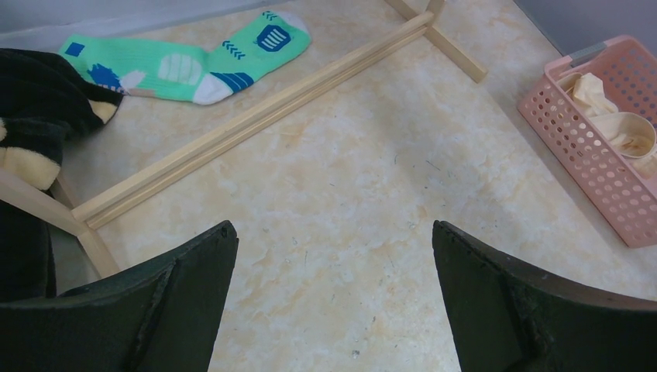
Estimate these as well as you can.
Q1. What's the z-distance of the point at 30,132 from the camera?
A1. In this image, the depth of the point at 30,132 is roughly 31.6 centimetres.

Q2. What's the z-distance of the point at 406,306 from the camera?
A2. In this image, the depth of the point at 406,306 is roughly 40.0 centimetres.

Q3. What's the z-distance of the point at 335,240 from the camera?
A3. In this image, the depth of the point at 335,240 is roughly 42.0 centimetres.

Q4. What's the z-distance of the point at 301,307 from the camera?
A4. In this image, the depth of the point at 301,307 is roughly 38.3 centimetres.

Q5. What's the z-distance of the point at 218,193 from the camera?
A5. In this image, the depth of the point at 218,193 is roughly 42.3 centimetres.

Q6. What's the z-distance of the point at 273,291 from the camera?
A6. In this image, the depth of the point at 273,291 is roughly 38.6 centimetres.

